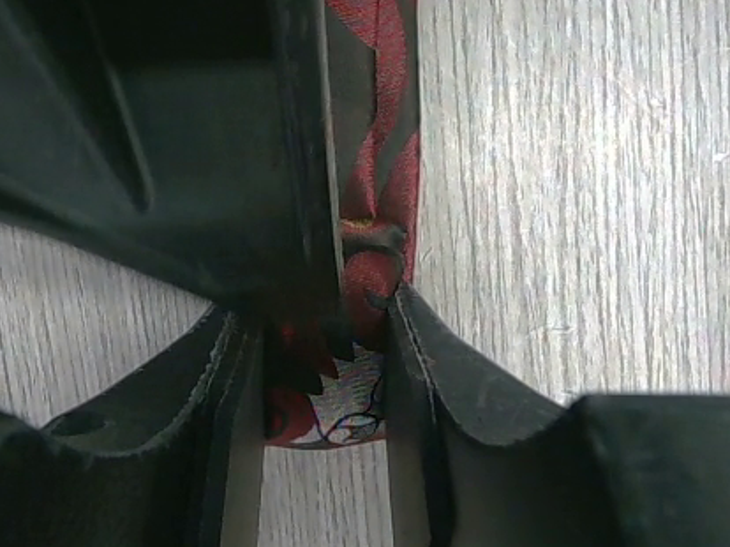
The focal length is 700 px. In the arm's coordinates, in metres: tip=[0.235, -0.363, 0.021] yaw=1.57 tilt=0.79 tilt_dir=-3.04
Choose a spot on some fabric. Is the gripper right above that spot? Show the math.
Fabric: at (325, 364)
Where the gripper would land: (328, 285)
Gap right in the picture ≈ 0.002 m
Gap up in the picture ≈ -0.010 m
Picture right, in the arm's axes = (cos(yaw), sin(yaw)) = (cos(1.57), sin(1.57)) = (0.001, 1.000)
Picture up, in the arm's axes = (-sin(yaw), cos(yaw)) = (-1.000, 0.001)
Move = gap right · picture right + gap up · picture up = 0.002 · (0.001, 1.000) + (-0.010) · (-1.000, 0.001) = (0.010, 0.002) m
Goal = tip + move = (0.235, -0.363) + (0.010, 0.002) = (0.245, -0.361) m
Distance to move = √(0.010² + 0.002²) = 0.010 m
Lined up (within 0.02 m)? 0.010 < 0.02, so yes
